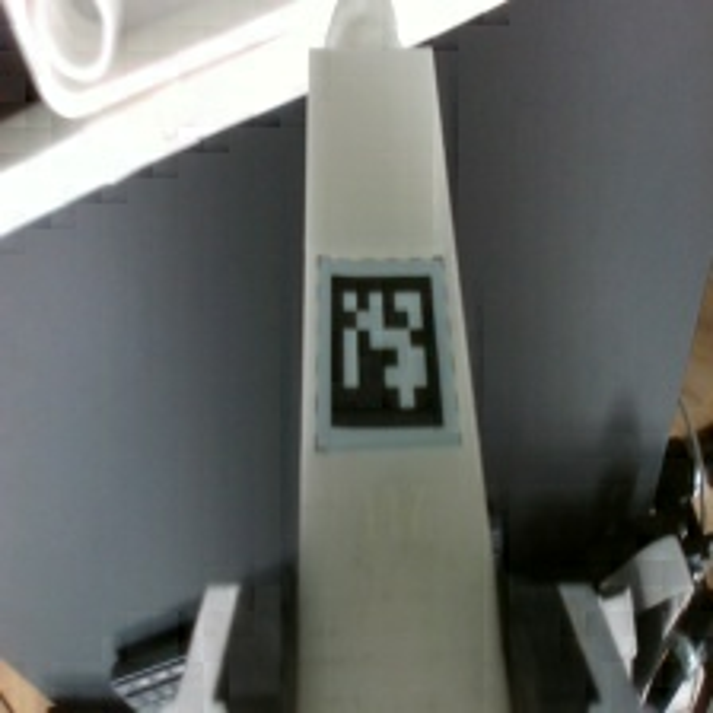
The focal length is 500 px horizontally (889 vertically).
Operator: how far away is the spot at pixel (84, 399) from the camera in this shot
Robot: Looks like 15 inches.
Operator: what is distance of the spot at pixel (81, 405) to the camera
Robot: Depth: 15 inches.
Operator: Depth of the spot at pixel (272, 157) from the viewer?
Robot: I'd say 12 inches.
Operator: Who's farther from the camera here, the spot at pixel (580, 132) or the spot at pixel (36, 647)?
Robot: The spot at pixel (36, 647) is further away.
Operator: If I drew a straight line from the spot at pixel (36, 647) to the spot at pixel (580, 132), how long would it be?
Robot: Around 23 inches, point to point.
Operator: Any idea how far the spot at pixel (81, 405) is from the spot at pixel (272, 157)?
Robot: roughly 8 inches
